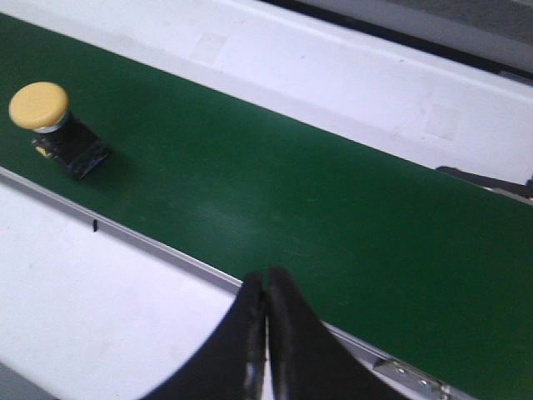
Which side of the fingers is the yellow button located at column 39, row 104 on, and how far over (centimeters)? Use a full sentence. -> The side-to-side move that centers the gripper on the yellow button located at column 39, row 104 is 15.7 cm left.
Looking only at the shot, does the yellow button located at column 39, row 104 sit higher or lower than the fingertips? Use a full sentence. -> In the shot, the yellow button located at column 39, row 104 appears higher than the fingertips.
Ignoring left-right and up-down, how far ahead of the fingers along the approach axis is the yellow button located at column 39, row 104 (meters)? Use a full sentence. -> Along where the gripper points, the separation between its tips and the yellow button located at column 39, row 104 is 0.185 m.
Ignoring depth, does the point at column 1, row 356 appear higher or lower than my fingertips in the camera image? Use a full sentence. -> The point at column 1, row 356 is lower in the camera image.
